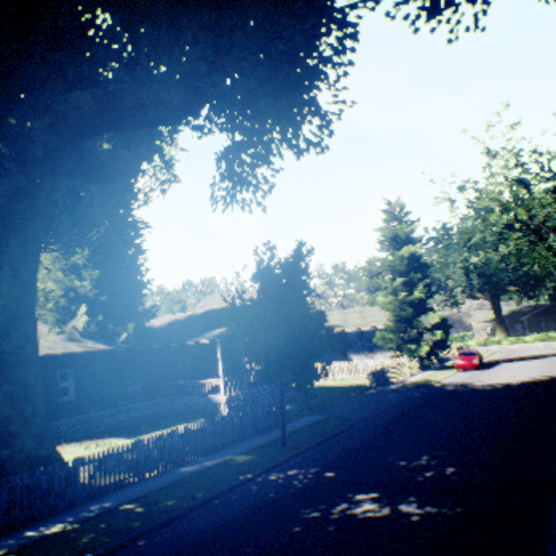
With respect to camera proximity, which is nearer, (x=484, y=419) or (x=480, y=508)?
(x=480, y=508)

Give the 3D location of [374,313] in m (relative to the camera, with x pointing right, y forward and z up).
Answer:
(10.04, 56.63, -3.69)

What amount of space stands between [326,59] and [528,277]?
6752 centimetres

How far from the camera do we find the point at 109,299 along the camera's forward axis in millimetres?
32872

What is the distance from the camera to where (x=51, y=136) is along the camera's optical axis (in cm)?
1507

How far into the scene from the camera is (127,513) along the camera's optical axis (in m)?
13.0

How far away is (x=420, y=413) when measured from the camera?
25.2 metres

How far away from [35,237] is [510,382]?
2987cm

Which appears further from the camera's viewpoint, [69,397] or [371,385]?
[371,385]

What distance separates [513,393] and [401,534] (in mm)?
20768

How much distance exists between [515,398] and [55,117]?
24869mm

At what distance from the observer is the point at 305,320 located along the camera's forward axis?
20309 mm

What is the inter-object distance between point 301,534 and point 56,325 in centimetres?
2191

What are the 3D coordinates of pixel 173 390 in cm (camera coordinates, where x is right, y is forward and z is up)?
(-720, 3434, -747)

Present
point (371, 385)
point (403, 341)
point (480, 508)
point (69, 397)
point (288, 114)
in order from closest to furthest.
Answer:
point (480, 508), point (288, 114), point (69, 397), point (371, 385), point (403, 341)

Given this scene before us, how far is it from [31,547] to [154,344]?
67.5 feet

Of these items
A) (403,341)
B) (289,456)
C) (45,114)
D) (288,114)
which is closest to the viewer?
(45,114)

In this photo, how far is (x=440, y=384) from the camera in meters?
36.8

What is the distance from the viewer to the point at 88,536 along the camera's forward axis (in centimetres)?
1162

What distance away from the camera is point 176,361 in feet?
115

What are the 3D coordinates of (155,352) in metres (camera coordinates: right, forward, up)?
(-8.19, 33.34, -4.81)

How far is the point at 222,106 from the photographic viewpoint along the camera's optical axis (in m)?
16.2

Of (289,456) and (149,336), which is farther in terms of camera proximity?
(149,336)
